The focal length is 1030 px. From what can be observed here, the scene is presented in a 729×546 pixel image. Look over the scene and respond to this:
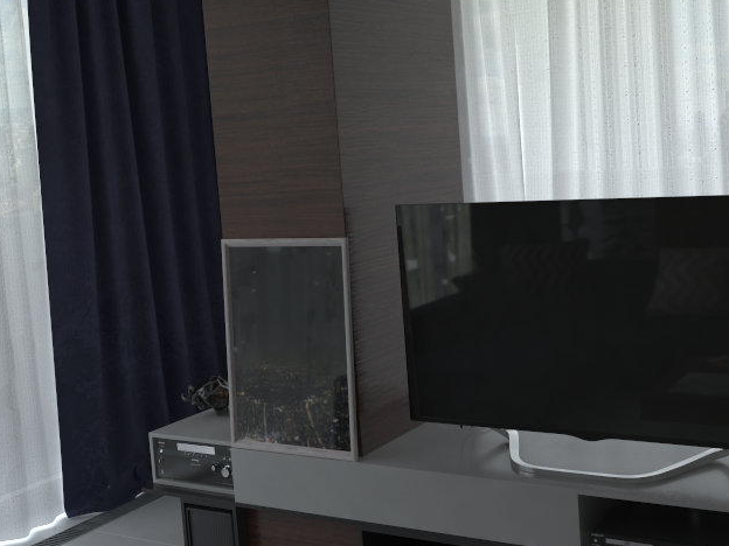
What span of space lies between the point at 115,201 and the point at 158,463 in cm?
135

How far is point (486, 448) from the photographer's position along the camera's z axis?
328cm

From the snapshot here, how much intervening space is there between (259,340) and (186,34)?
7.13ft

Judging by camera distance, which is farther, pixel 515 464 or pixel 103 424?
pixel 103 424

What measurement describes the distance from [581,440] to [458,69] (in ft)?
6.47

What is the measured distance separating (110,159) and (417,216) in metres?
1.91

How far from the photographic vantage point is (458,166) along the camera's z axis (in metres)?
3.82

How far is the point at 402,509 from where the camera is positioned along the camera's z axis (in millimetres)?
3179

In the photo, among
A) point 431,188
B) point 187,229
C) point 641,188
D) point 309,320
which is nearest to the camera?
point 309,320

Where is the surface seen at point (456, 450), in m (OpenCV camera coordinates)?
(0.29, 0.56, 3.28)

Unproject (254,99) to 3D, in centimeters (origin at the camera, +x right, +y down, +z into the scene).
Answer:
(-35, -56, 333)

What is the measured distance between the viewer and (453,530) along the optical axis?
3087 mm

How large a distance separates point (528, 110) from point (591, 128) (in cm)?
29

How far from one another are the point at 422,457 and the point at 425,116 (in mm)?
1193

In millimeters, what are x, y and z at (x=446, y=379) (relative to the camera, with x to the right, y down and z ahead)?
(261, 337, 3265)

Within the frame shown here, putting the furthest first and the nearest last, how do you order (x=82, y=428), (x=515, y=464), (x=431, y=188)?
(x=82, y=428), (x=431, y=188), (x=515, y=464)

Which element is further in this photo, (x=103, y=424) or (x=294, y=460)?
(x=103, y=424)

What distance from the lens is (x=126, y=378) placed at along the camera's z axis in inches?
186

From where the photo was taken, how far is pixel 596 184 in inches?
171

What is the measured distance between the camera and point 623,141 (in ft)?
13.9

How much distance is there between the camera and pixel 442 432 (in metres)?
3.50

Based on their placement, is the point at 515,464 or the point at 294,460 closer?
the point at 515,464

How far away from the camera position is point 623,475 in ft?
9.43
